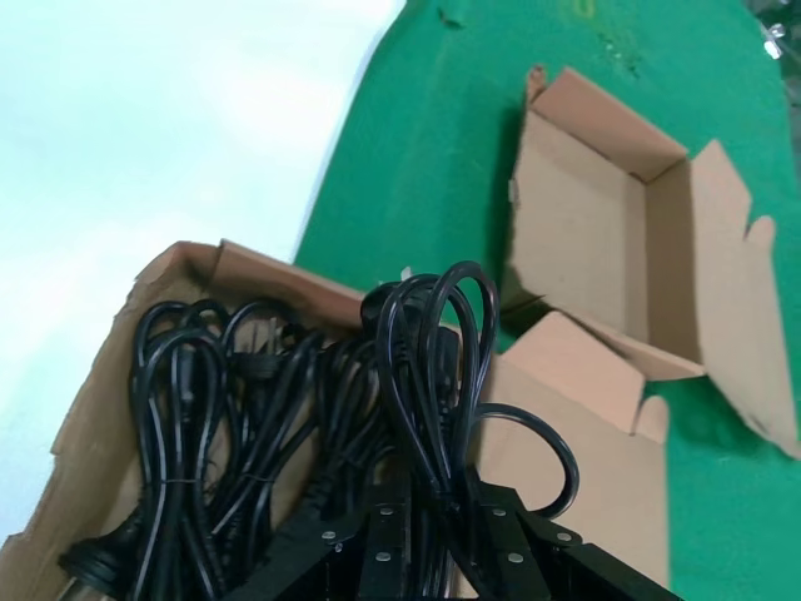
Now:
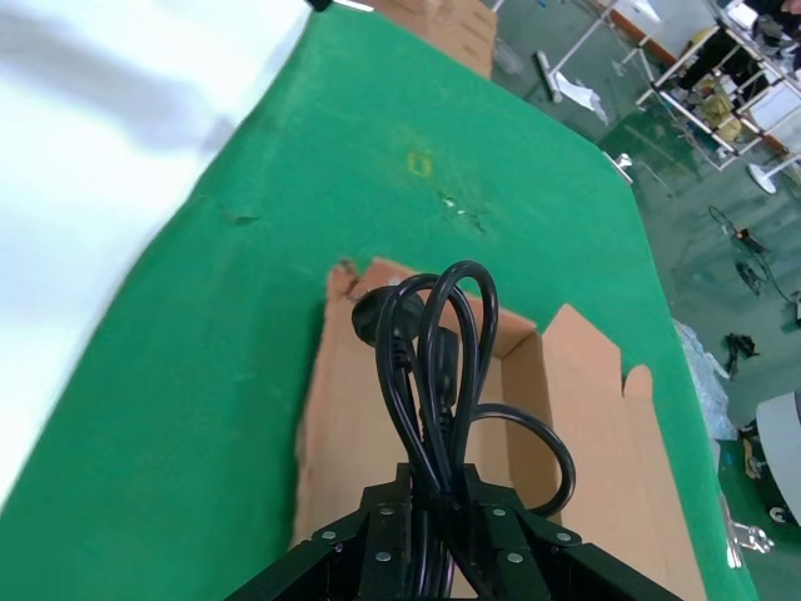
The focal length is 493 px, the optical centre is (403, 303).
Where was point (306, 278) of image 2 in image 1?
[496, 86]
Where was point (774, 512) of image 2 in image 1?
out of view
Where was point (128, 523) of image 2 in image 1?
[392, 229]
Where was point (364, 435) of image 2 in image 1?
[543, 212]
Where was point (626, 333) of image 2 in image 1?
[755, 190]
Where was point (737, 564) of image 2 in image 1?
out of view
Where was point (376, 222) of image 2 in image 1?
[548, 50]
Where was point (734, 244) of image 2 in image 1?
out of view
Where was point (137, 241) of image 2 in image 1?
[375, 33]
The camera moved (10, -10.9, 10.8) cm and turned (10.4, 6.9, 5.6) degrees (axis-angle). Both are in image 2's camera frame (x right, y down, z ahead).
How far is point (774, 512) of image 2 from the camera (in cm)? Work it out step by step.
Match in image 1: out of view, so can't triangulate
Estimated depth ~ 186.2 cm
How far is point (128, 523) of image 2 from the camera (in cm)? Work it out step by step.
Match in image 1: (392, 229)
Lens distortion: small
Without the rotation = (392, 229) rotated by (-10.4, -6.9, -5.6) degrees = (330, 323)
Parallax in x = 330 - 128 = 202 px
Pixels from centre = 330 - 403 = -73 px
Depth = (focal length * move right - pixels from centre * move ahead) / parallax = (493 * 10 - (-73) * 10.8) / 202 = (4930 - (-788.4)) / 202 = 5718.4 / 202 = 28.3 cm
